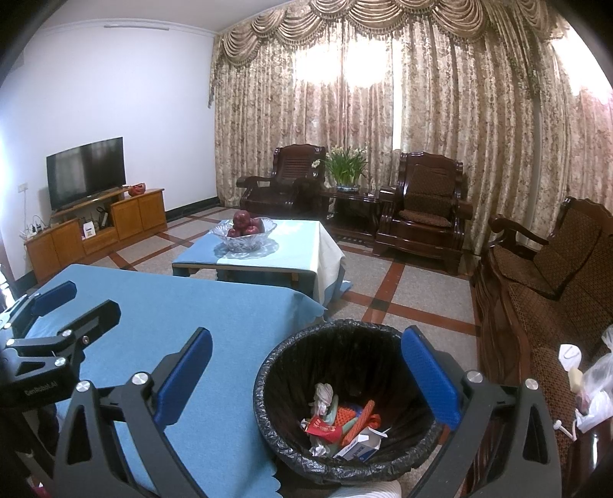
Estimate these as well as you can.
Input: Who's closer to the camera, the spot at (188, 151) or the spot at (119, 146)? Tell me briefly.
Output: The spot at (119, 146) is in front.
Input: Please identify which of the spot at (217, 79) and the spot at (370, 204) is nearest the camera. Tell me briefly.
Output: Should be the spot at (370, 204).
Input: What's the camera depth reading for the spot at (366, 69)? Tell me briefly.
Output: It's 2.07 meters away.
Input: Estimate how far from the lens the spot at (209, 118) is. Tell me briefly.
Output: The depth is 3.40 meters.
